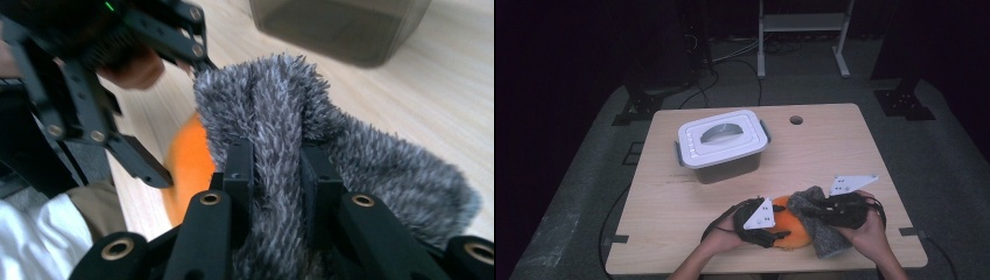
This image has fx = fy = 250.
how far is it the spot at (x=252, y=137) to the spot at (x=44, y=55)
[centimetres] No need to be exact. about 14 centimeters
Going by depth from the camera, is the grey cloth at pixel (x=280, y=98) the nearer one relative to the orange plush toy at pixel (x=189, y=157)? Write 1 for yes and 0 for no. 1
Depth reading at the spot at (x=44, y=55) in centimetres? No need to be exact. about 14 centimeters
How much distance lies between the orange plush toy at pixel (x=189, y=157) and the spot at (x=477, y=184), point to point in centimetres? No need to be exact. about 22 centimeters
what is distance of the spot at (x=315, y=199) to the camera
[centimetres] No need to be exact. about 7 centimeters
At what distance from the camera does the spot at (x=122, y=106) appear in centimetres? No need to be exact. about 32 centimeters
Say whether the spot at (x=477, y=184) sits closer to the lens than the spot at (x=304, y=164) does. Write 1 for yes and 0 for no. 0
Checking: how far is the spot at (x=262, y=190) from my camera right now in centimetres? No need to be exact. about 8 centimeters
